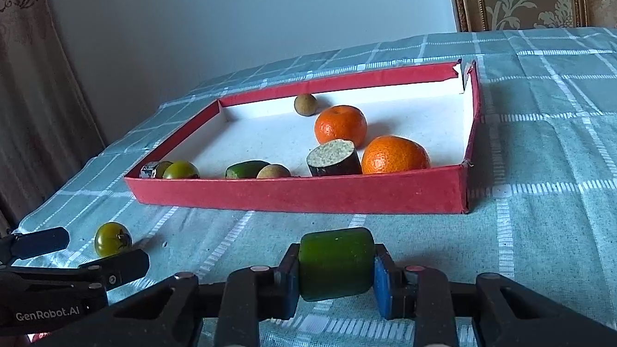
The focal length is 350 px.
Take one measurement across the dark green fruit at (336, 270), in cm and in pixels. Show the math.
Physical size: about 2.7 cm
Endpoints: (332, 230), (340, 297)
Size in pixels = sqrt((340 - 332)^2 + (297 - 230)^2) = 67 px
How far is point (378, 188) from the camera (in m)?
0.201
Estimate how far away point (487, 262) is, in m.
0.157
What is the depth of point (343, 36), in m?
0.871
